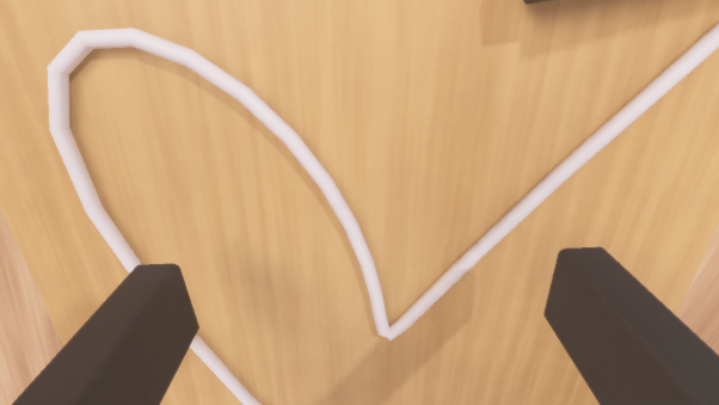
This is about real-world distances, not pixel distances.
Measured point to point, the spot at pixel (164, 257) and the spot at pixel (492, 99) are 11.8 centimetres apart.
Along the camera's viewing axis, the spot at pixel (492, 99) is 10.4 centimetres out.
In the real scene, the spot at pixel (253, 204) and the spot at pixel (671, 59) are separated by 12.9 centimetres, point to point.
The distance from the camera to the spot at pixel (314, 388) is 15.4 centimetres.
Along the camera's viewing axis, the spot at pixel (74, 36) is 9.3 centimetres out.
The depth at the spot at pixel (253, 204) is 11.7 centimetres.
